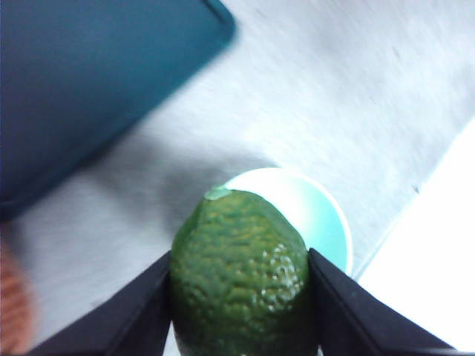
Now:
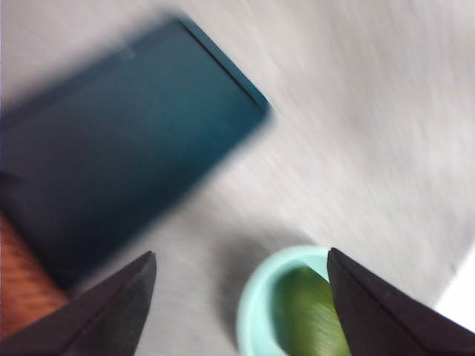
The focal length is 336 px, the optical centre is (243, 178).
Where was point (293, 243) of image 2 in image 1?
[255, 167]
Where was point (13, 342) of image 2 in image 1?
on the gripper
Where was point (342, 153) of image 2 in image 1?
[310, 74]
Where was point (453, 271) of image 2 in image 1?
[416, 192]
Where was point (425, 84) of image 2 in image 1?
[400, 0]
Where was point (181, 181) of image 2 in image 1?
[132, 101]
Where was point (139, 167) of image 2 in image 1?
[83, 85]
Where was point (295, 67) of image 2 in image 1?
out of view
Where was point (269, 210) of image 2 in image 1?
[231, 133]
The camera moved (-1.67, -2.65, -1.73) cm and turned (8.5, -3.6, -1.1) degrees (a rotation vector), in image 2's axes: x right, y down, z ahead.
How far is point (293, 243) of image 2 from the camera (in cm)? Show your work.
Match in image 1: (255, 167)
Lens distortion: small
Without the rotation = (255, 167) rotated by (-8.5, 3.6, 1.1) degrees = (276, 218)
Shift in y = 218 - 243 = -25 px
Pixels from centre = 218 - 178 = 40 px
Depth = (focal length * move down - pixels from centre * move ahead) / shift = (336 * (-2.65) - 40 * (-1.73)) / (-25) = (-890.4 - (-69.2)) / (-25) = -821.2 / (-25) = 32.8 cm
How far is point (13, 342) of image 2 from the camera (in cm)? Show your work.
Match in image 1: it moves with the camera, so can't triangulate
Depth ≈ 7.0 cm
